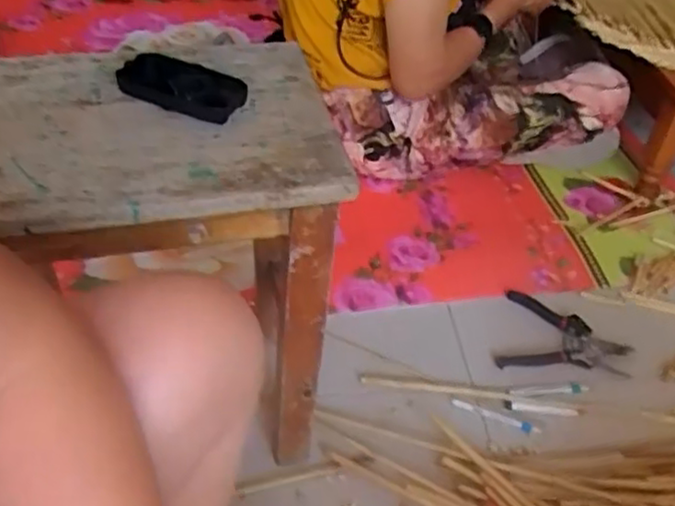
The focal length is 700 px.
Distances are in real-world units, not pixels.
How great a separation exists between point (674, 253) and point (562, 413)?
0.41 m

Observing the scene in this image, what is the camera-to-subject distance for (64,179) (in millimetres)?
545

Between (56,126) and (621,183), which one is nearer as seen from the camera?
(56,126)

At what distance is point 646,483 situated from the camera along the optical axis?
847 mm

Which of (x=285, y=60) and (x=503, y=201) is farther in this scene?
(x=503, y=201)

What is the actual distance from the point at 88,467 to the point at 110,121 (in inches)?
14.11

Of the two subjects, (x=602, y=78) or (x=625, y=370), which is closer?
(x=625, y=370)

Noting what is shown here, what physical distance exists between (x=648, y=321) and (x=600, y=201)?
11.61 inches

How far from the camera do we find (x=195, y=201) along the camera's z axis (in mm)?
531

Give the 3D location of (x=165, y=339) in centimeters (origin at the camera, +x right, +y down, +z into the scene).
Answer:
(-9.7, 4.9, 39.5)

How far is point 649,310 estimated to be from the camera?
109.6 cm

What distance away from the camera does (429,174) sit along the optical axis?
128.4cm

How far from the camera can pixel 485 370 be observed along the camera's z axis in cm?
99.6

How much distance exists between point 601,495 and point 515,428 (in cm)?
13.5

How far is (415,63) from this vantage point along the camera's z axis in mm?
1175

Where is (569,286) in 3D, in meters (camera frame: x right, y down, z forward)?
(0.376, 0.054, 1.134)

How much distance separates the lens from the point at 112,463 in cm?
32.7

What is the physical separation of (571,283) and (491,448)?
1.190 ft

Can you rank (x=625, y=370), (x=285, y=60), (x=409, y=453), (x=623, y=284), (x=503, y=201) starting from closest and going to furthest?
(x=285, y=60) → (x=409, y=453) → (x=625, y=370) → (x=623, y=284) → (x=503, y=201)

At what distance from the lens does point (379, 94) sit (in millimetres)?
1173

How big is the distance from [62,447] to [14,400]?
0.03m

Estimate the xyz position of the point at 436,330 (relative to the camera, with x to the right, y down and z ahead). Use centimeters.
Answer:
(14.8, 11.6, 105.0)

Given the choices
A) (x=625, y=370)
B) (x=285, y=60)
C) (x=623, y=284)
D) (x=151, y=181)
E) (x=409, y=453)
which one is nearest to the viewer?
(x=151, y=181)
